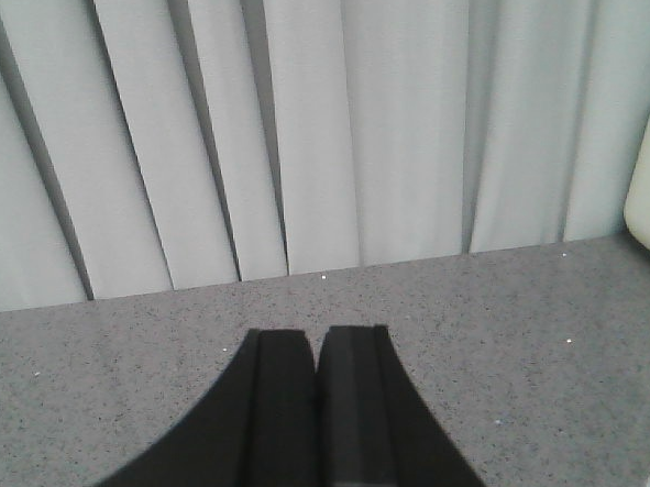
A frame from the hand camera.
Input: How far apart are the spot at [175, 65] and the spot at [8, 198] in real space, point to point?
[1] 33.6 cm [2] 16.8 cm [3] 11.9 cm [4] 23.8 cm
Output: [4]
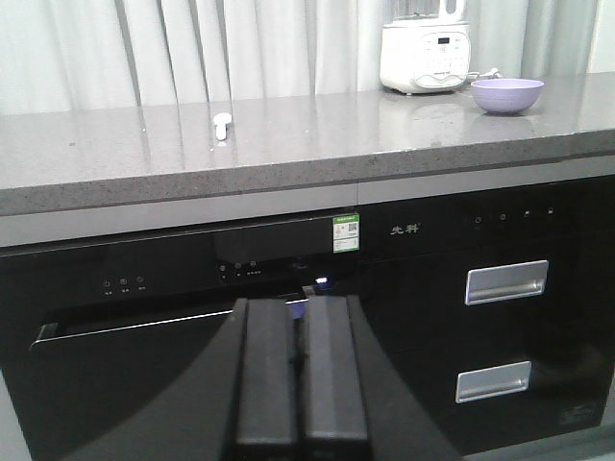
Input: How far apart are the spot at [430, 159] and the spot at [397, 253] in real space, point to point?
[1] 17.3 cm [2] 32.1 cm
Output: [1]
